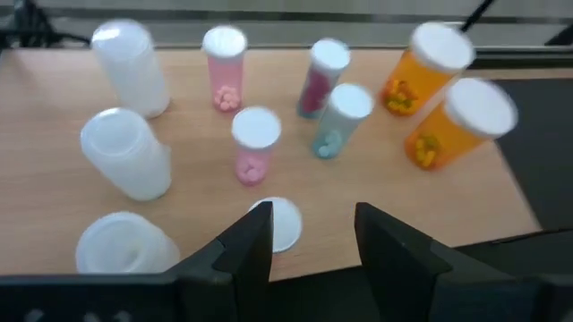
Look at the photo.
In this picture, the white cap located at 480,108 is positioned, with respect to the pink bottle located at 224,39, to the right.
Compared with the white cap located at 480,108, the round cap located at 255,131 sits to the left in the photo.
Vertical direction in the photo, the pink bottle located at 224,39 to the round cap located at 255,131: down.
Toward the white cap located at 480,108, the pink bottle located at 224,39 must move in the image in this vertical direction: down.
